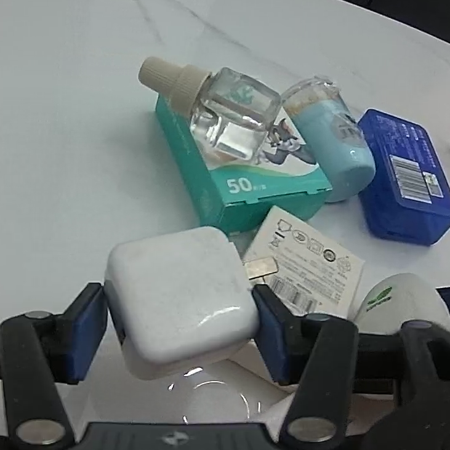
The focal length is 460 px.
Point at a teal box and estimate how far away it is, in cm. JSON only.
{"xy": [229, 176], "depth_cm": 23.1}
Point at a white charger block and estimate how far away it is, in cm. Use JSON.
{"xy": [181, 298], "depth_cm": 12.8}
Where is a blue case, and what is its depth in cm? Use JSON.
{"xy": [405, 176], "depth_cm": 26.6}
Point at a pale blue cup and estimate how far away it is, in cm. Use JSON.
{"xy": [334, 138], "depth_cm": 25.6}
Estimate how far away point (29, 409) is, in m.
0.066
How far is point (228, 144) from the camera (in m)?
0.229
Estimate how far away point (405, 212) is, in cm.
25.7
